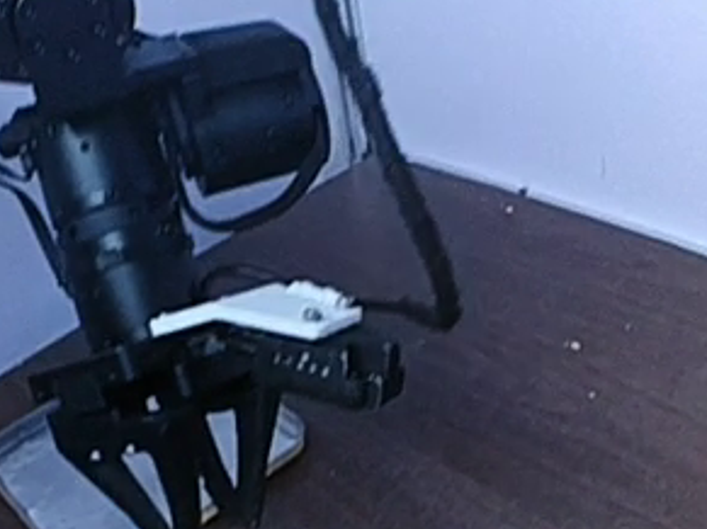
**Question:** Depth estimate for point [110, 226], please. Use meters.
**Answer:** 0.326 m

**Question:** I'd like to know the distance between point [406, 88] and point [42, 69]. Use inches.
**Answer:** 24.9 in

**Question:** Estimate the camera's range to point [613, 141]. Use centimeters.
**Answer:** 73.0 cm

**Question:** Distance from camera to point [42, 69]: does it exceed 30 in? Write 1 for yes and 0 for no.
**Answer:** 0

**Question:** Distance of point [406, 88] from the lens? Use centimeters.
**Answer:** 88.6 cm

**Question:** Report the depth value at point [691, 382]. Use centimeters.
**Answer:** 54.5 cm

